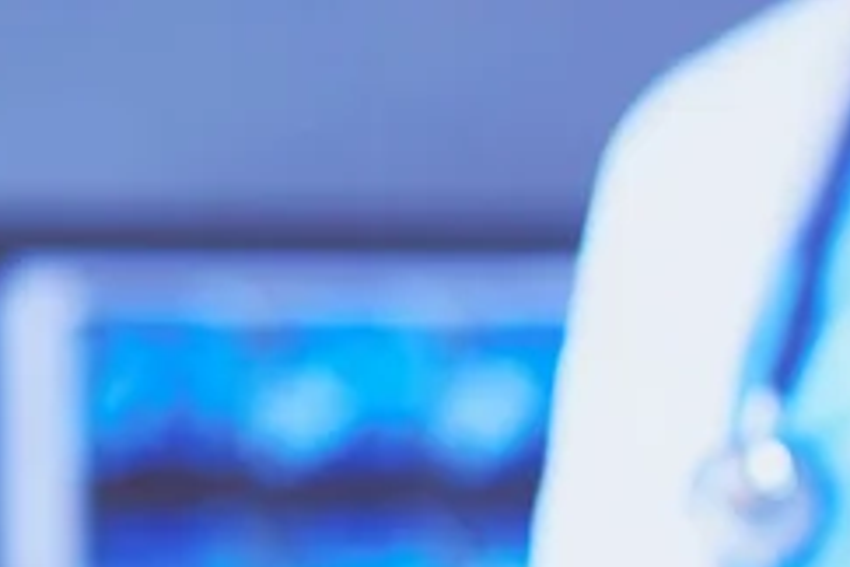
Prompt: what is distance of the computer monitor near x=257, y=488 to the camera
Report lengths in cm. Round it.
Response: 186 cm

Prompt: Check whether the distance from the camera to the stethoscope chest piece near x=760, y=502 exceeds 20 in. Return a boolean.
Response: true

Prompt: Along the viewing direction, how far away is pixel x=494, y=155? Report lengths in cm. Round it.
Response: 179 cm

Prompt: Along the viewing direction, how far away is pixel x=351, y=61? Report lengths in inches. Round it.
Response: 67 in

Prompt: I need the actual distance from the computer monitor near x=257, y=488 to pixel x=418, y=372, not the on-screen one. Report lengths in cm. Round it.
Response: 10 cm

